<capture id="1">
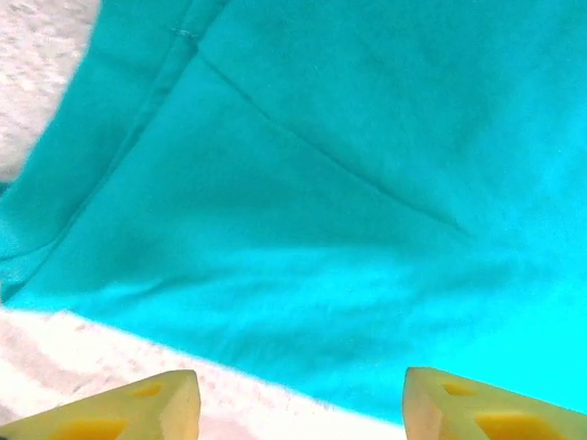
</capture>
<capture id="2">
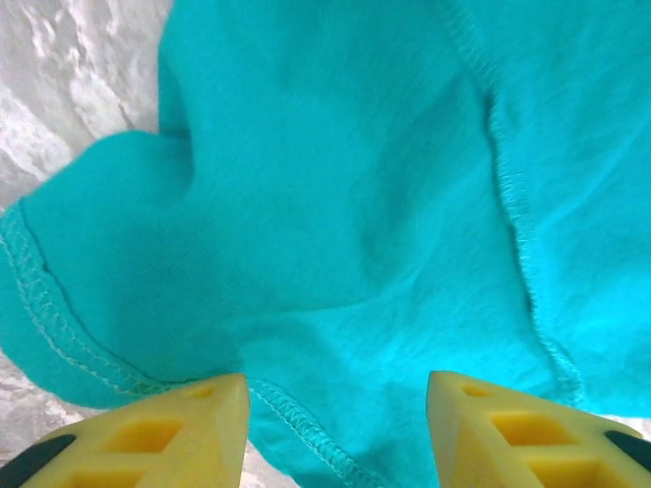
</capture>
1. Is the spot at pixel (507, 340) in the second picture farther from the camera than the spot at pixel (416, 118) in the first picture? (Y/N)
Y.
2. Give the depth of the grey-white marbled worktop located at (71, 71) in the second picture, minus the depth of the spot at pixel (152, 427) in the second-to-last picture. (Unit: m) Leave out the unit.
0.022
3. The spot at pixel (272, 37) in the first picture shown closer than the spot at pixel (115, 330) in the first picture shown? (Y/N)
Y.
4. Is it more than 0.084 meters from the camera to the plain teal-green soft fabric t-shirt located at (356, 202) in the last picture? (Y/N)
Y.
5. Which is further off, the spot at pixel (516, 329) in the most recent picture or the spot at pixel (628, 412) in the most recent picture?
spot at pixel (628, 412) in the most recent picture
